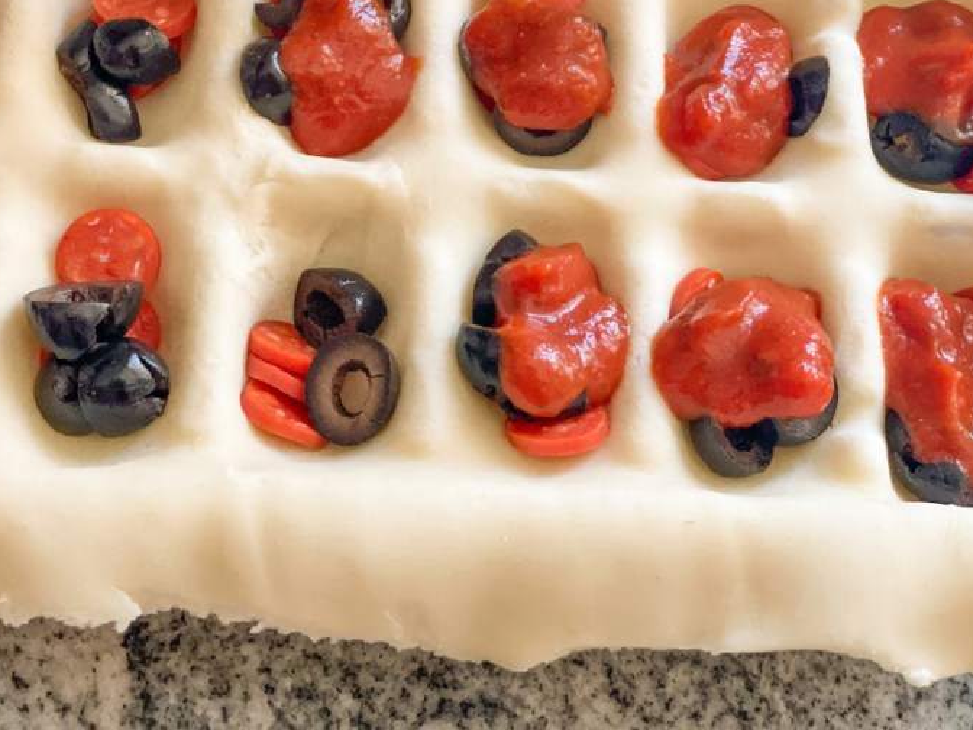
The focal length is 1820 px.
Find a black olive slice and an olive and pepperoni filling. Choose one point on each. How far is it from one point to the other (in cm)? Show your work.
Black olive slice: at (97, 90), depth ≈ 30.2 cm
Olive and pepperoni filling: at (956, 394), depth ≈ 29.0 cm
Difference in the image plane ≈ 14.7 cm
Depth difference = 30.2 − 29.0 = 1.2 cm
Total distance = √(difference in the image plane² + depth difference²) = √(14.7² + 1.2²) = 14.7 cm
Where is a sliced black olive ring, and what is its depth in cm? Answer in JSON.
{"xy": [352, 388], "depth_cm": 29.0}
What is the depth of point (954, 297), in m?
0.302
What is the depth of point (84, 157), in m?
0.295
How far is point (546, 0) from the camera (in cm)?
31.0
